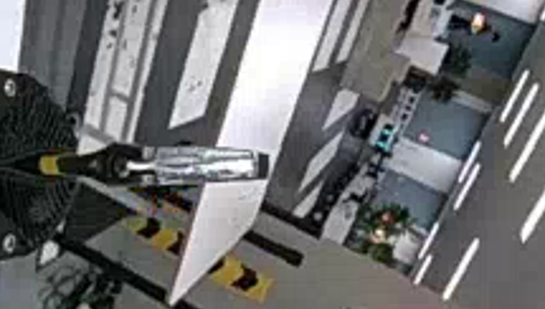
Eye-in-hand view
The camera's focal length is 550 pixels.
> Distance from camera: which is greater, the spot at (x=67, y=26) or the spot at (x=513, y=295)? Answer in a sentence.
The spot at (x=513, y=295) is the more distant one.
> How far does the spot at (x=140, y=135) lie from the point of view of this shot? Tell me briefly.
2.6 m from the camera.
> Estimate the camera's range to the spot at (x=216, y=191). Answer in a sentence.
Its depth is about 1.4 m.
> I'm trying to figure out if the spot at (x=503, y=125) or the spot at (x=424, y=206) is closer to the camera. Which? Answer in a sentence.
The spot at (x=503, y=125) is closer.
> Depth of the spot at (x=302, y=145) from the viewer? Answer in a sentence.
It's 6.6 m away.
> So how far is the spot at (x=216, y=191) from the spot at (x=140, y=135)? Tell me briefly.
About 1.3 m apart.
